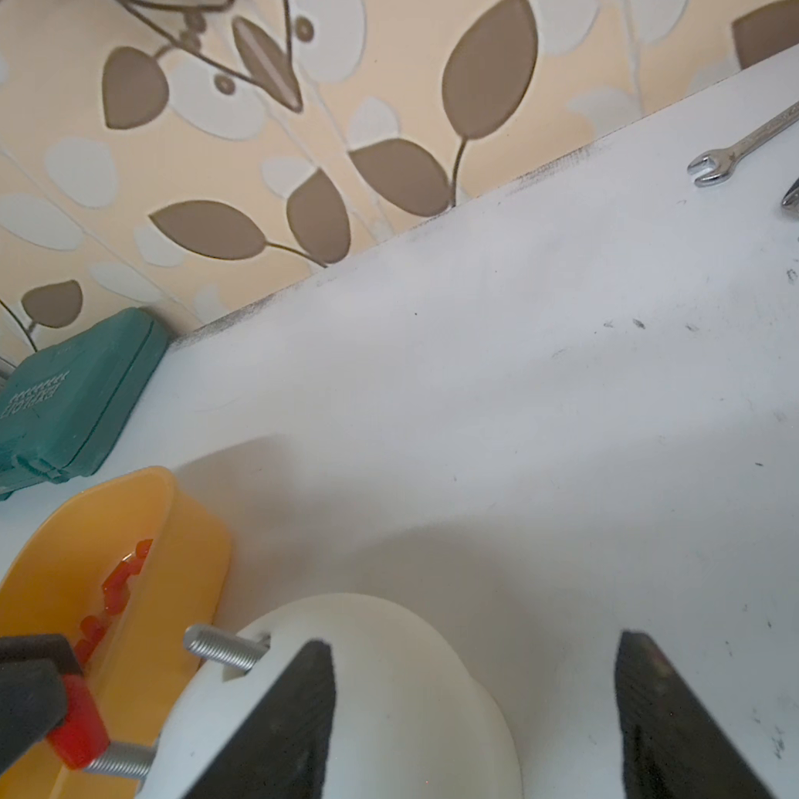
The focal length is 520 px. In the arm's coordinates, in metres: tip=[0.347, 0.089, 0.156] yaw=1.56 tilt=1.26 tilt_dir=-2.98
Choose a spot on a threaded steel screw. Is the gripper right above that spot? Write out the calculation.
Threaded steel screw: at (118, 762)
Going straight down, the gripper lands at: (658, 788)
Gap right in the image ≈ -0.147 m
Gap up in the image ≈ 0.000 m
Image right, in the arm's axes = (cos(yaw), sin(yaw)) = (cos(1.56), sin(1.56)) = (0.011, 1.000)
Image up, in the arm's axes = (-sin(yaw), cos(yaw)) = (-1.000, 0.011)
Move = gap right × image right + gap up × image up = -0.147 × (0.011, 1.000) + 0.000 × (-1.000, 0.011) = (-0.002, -0.147) m
Goal = tip + move = (0.347, 0.089) + (-0.002, -0.147) = (0.345, -0.058) m
Length of the move = √((-0.002)² + (-0.147)²) = 0.147 m
Lined up (within 0.02 m)? 0.147 ≥ 0.02, so no
